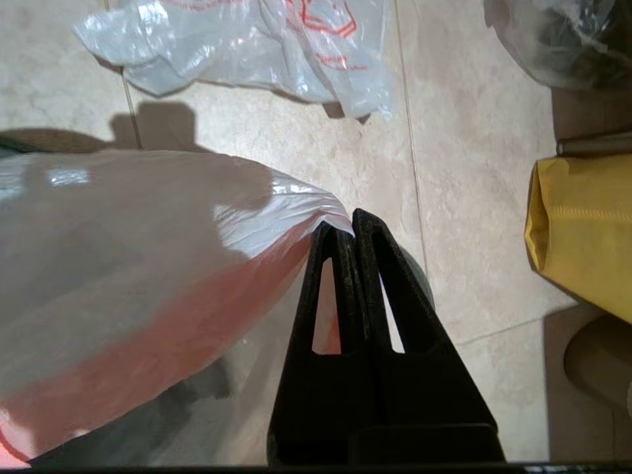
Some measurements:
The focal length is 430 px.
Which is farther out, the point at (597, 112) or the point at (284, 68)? That would be the point at (597, 112).
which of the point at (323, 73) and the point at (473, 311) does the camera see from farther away the point at (473, 311)
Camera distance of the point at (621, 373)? It's about 54.7 centimetres away.
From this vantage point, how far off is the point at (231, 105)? The depth is 44.4 centimetres.
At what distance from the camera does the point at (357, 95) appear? Around 39.8 centimetres.
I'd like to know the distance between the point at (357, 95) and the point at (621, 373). Just about 49.6 centimetres.
